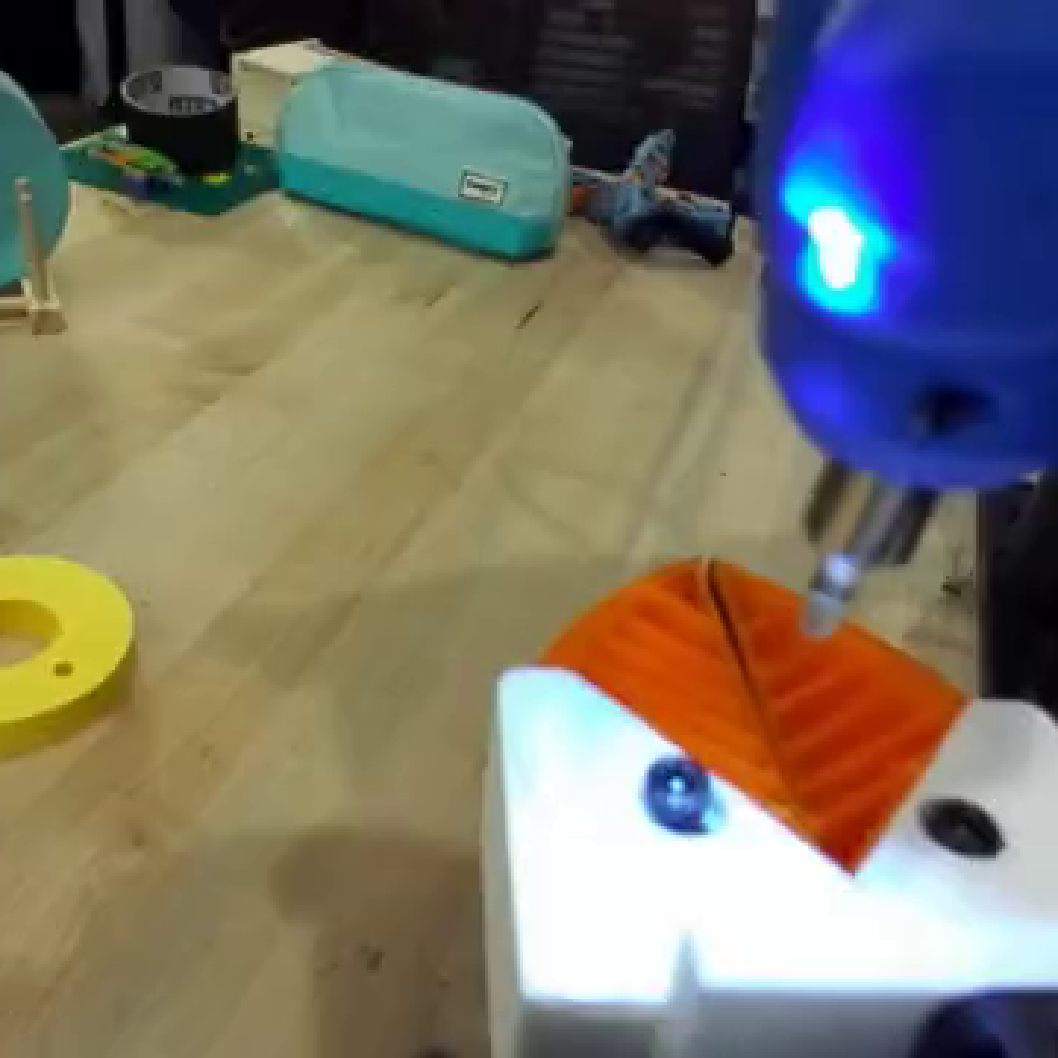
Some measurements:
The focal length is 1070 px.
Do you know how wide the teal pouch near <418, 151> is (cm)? ~10.3 centimeters
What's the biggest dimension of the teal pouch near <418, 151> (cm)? ~22.4 centimeters
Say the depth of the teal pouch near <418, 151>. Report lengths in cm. ~76.8 centimeters
